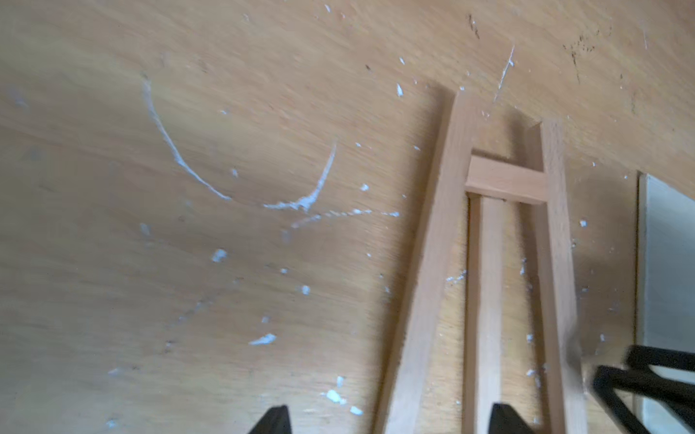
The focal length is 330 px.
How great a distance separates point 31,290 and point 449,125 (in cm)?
22.6

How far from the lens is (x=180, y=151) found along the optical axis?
175mm

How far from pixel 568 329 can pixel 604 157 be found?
0.555ft

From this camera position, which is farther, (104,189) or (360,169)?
(360,169)

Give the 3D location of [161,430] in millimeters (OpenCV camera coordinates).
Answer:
(-82, 90, 151)

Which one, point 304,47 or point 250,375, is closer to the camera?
point 250,375

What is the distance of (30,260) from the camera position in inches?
5.90

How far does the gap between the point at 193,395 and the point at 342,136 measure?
150 millimetres

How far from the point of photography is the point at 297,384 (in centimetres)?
17.1

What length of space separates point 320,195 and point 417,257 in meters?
0.07

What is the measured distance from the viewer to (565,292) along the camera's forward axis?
8.42 inches

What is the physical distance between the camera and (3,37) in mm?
163

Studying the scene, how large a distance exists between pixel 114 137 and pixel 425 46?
196 mm

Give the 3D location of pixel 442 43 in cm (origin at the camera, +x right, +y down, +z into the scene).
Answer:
(7.2, -11.9, 24.2)

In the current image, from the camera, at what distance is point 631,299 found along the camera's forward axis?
264 millimetres

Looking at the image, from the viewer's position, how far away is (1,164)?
0.503 feet

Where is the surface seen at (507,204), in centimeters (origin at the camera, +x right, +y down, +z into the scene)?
(12.2, -0.8, 23.6)

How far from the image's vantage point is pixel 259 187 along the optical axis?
18.4 cm

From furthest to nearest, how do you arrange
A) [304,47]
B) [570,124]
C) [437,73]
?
1. [570,124]
2. [437,73]
3. [304,47]

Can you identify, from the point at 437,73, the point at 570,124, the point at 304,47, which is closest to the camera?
the point at 304,47

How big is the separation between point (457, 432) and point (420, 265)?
10.5 cm

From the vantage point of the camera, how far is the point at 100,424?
5.72 inches

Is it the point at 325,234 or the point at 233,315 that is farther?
the point at 325,234
